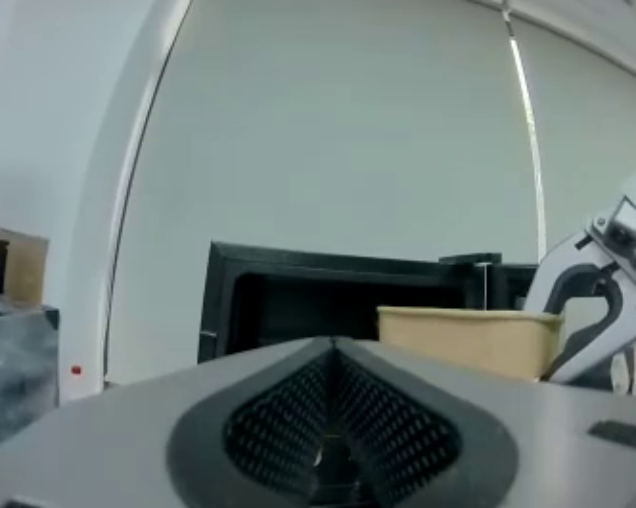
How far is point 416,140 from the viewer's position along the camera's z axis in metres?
1.069

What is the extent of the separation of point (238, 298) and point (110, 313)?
3.014 feet

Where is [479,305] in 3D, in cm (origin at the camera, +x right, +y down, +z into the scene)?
(21.6, 7.5, 36.4)

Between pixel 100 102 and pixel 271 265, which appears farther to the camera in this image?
pixel 100 102

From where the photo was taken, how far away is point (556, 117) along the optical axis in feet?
3.801

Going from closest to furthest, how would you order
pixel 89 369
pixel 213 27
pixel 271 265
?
pixel 271 265, pixel 89 369, pixel 213 27

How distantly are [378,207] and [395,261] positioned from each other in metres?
0.712

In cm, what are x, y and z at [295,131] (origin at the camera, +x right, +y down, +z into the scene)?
(-8.6, -46.4, 102.9)

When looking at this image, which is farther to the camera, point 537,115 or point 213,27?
point 537,115

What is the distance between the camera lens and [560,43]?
1202mm

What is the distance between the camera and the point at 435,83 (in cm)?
108.7

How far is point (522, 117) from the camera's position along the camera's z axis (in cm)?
112.4

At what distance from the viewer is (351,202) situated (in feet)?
3.415

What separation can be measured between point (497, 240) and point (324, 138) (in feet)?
2.699

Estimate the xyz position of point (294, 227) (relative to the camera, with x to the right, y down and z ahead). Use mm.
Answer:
(-85, -94, 1021)

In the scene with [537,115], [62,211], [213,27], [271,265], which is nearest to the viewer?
[271,265]

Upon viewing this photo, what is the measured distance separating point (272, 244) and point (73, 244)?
65.5 cm

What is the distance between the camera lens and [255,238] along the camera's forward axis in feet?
3.312

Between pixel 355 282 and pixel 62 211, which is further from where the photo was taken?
pixel 62 211

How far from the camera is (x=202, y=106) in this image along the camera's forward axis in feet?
3.288

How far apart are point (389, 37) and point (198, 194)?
1102 millimetres

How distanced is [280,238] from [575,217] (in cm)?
141.9

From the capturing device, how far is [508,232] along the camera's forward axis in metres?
1.097
